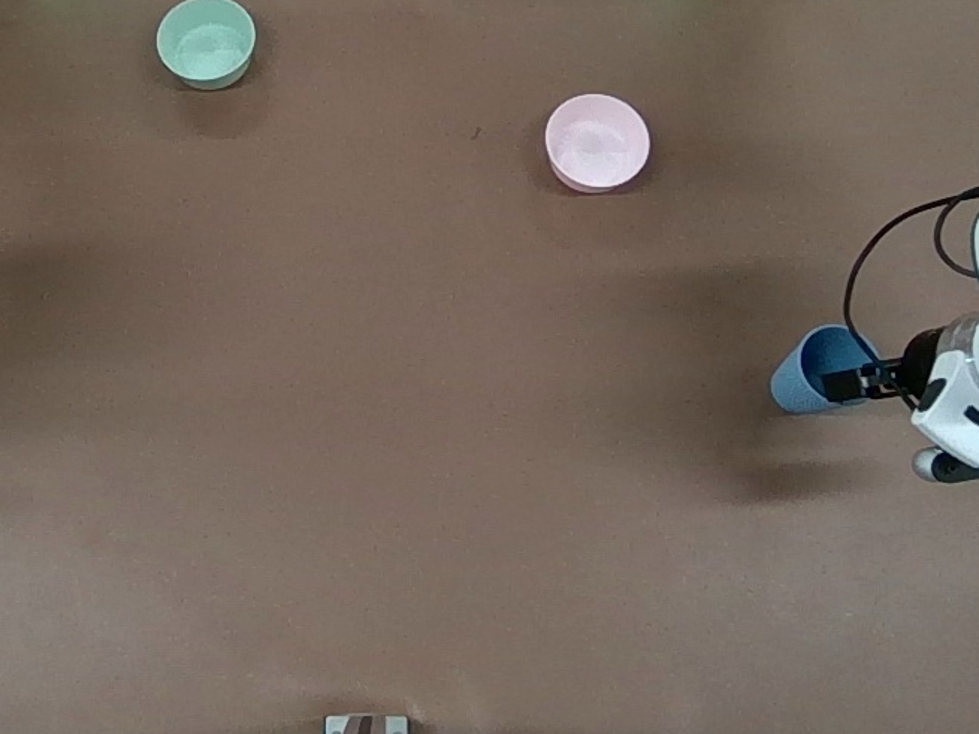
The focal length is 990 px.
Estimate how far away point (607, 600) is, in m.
1.006
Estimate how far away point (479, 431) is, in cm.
106.6
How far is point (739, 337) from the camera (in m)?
1.101
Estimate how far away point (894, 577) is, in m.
1.008
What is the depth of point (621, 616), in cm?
99.9
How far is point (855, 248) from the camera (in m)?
1.136
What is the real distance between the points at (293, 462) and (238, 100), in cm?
45.4
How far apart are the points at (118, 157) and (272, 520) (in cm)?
47.4
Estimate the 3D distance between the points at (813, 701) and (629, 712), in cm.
18.2
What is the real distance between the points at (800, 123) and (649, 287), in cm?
29.5
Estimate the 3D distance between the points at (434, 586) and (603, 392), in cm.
27.8
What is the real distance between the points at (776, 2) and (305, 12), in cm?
60.0
